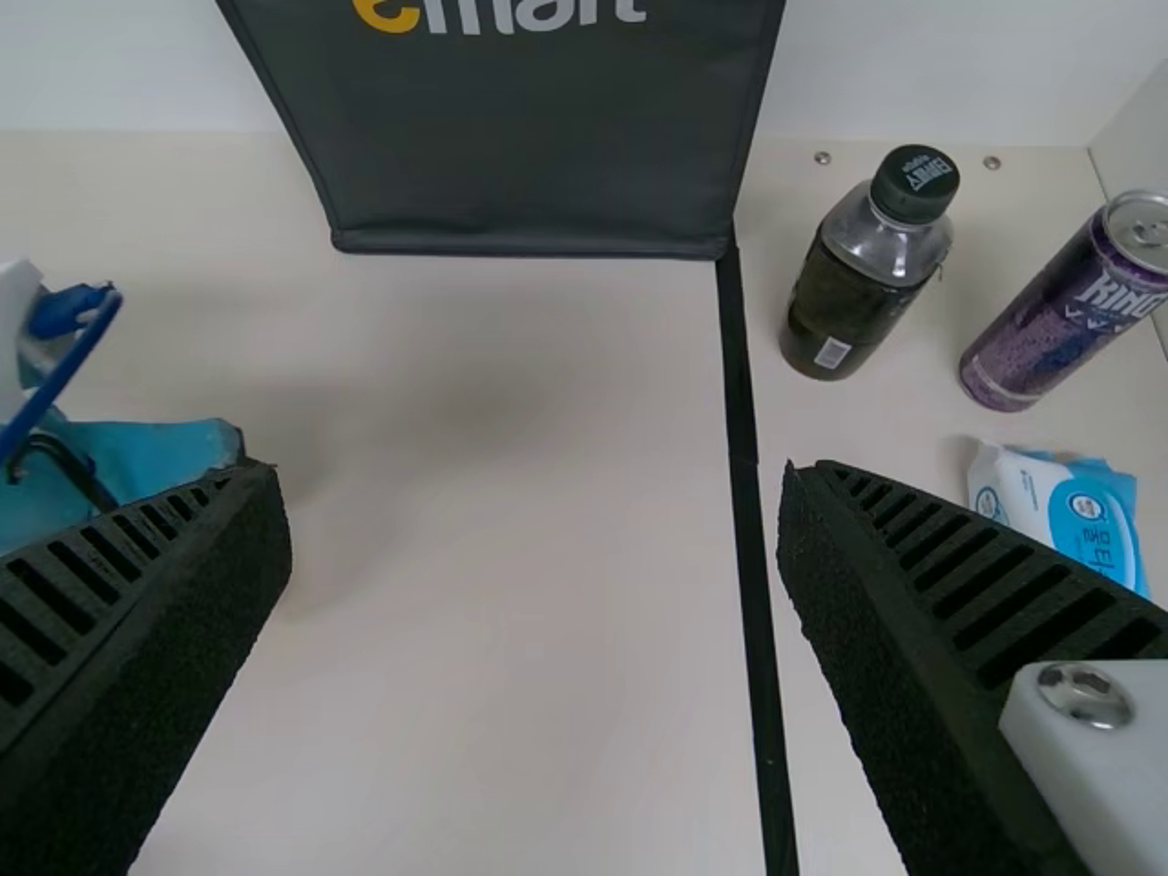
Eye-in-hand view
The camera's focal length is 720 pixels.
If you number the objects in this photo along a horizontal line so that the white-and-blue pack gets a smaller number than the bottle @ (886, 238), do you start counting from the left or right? right
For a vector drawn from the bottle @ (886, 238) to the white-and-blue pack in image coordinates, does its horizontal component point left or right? right
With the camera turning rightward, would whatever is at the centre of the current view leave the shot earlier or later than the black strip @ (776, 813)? earlier
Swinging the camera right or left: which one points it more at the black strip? right
